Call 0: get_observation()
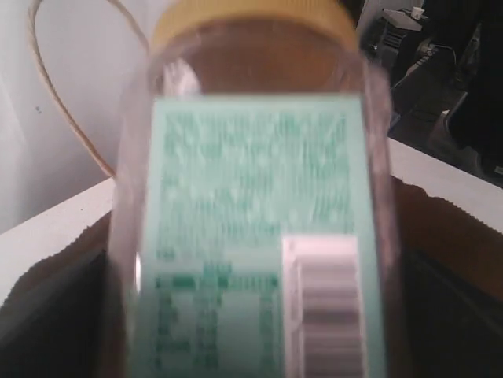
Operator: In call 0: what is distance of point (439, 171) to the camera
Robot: 29.5 in
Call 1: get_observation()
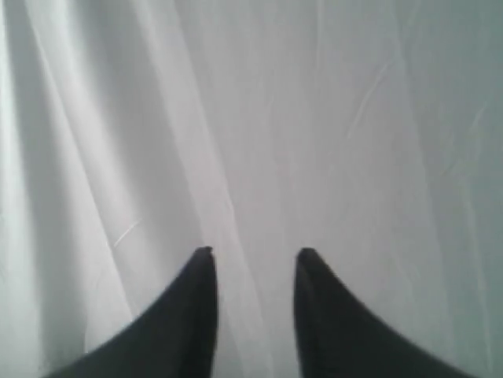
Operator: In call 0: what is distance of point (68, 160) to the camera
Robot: 24.3 in
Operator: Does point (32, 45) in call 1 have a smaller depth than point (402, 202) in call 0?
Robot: nope
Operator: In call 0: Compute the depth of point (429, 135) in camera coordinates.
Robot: 93.5 in
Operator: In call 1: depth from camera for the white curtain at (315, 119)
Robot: 19.8 in
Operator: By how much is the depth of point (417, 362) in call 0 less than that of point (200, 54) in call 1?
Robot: 16.2 in
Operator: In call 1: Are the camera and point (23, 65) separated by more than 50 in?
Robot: nope
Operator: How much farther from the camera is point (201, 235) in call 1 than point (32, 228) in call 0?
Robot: 3.4 in
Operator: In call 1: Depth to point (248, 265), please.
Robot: 22.8 in
